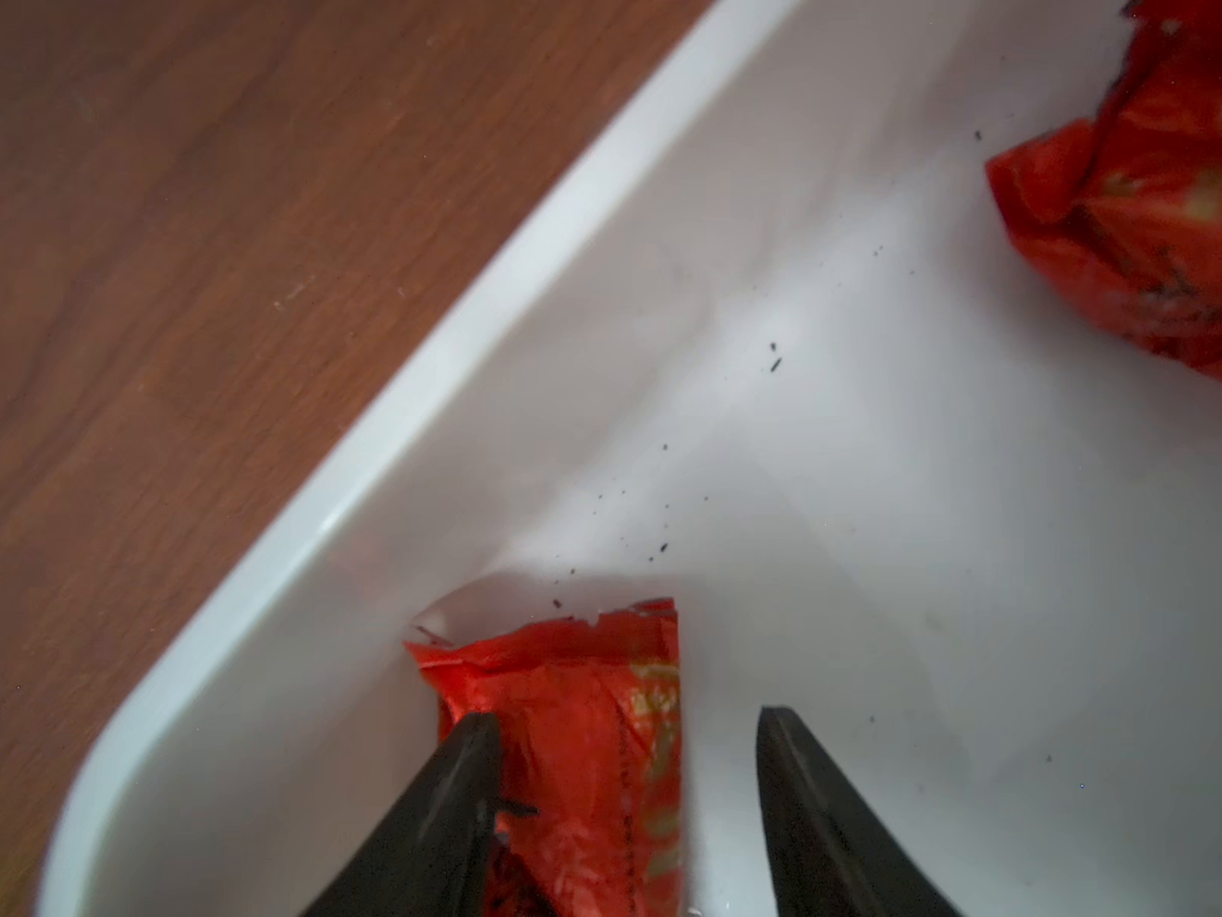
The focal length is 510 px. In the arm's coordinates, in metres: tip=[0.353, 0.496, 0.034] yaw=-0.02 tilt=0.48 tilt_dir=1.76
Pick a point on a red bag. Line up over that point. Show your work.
Red bag: at (583, 689)
Where the gripper would land: (639, 746)
Gap right in the picture: about -0.009 m
Gap up in the picture: about 0.010 m
Picture right, in the arm's axes = (cos(yaw), sin(yaw)) = (cos(-0.02), sin(-0.02)) = (1.000, -0.020)
Picture up, in the arm's axes = (-sin(yaw), cos(yaw)) = (0.020, 1.000)
Move = gap right * picture right + gap up * picture up = -0.009 * (1.000, -0.020) + 0.010 * (0.020, 1.000) = (-0.009, 0.010) m
Target = tip + move = (0.353, 0.496) + (-0.009, 0.010) = (0.344, 0.506) m
Length of the move = sqrt((-0.009)^2 + 0.010^2) = 0.013 m
Already lined up (within 0.02 m)? 0.013 < 0.02, so yes
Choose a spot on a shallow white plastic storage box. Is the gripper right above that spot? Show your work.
Shallow white plastic storage box: at (1031, 555)
Where the gripper would land: (639, 746)
Gap right in the picture: about 0.076 m
Gap up in the picture: about 0.033 m
Picture right, in the arm's axes = (cos(yaw), sin(yaw)) = (cos(-0.02), sin(-0.02)) = (1.000, -0.020)
Picture up, in the arm's axes = (-sin(yaw), cos(yaw)) = (0.020, 1.000)
Move = gap right * picture right + gap up * picture up = 0.076 * (1.000, -0.020) + 0.033 * (0.020, 1.000) = (0.077, 0.031) m
Target = tip + move = (0.353, 0.496) + (0.077, 0.031) = (0.430, 0.527) m
Length of the move = sqrt(0.077^2 + 0.031^2) = 0.083 m
Lined up (within 0.02 m)? 0.083 >= 0.02, so no
